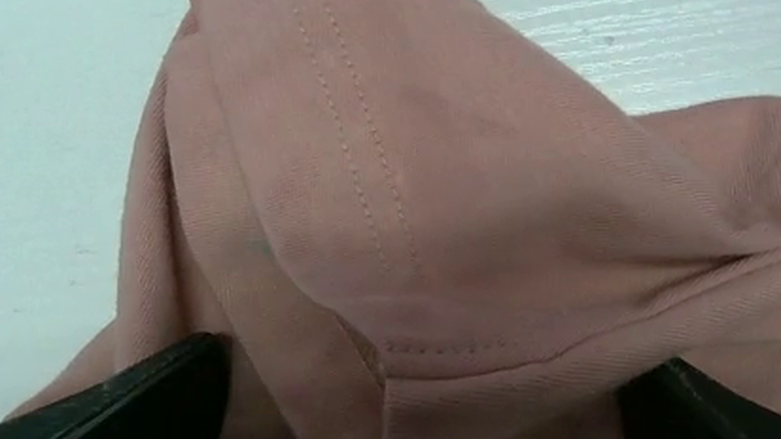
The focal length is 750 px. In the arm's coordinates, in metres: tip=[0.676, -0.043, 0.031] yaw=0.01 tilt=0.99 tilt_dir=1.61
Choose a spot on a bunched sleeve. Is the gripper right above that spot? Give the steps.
Bunched sleeve: pixel (365, 207)
Where the gripper would land: (418, 353)
Offset right in the picture ≈ -0.009 m
Offset up in the picture ≈ 0.027 m
Picture right, in the arm's axes = (cos(yaw), sin(yaw)) = (cos(0.01), sin(0.01)) = (1.000, 0.010)
Picture up, in the arm's axes = (-sin(yaw), cos(yaw)) = (-0.010, 1.000)
Move = offset right * picture right + offset up * picture up = -0.009 * (1.000, 0.010) + 0.027 * (-0.010, 1.000) = (-0.009, 0.027) m
Target = tip + move = (0.676, -0.043) + (-0.009, 0.027) = (0.667, -0.016) m
Distance to move = sqrt((-0.009)^2 + 0.027^2) = 0.028 m
Lined up (within 0.02 m)? 0.028 >= 0.02, so no
